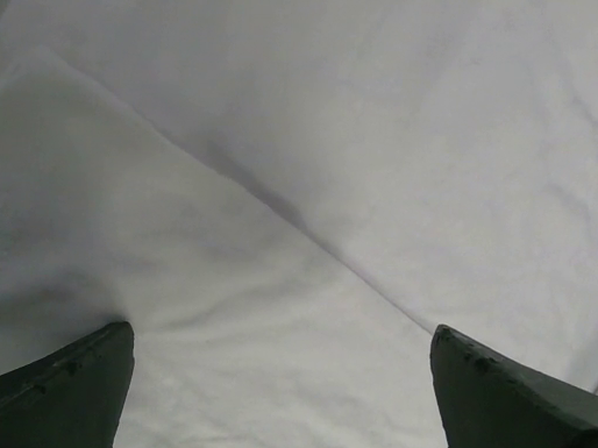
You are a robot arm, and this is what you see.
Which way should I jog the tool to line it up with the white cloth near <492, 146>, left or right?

The answer is right.

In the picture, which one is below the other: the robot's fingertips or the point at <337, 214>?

The robot's fingertips appear below the point at <337, 214> in the picture.

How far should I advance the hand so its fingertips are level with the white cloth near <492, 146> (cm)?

Close to 8 cm.

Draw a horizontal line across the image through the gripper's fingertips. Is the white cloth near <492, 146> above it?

Yes.

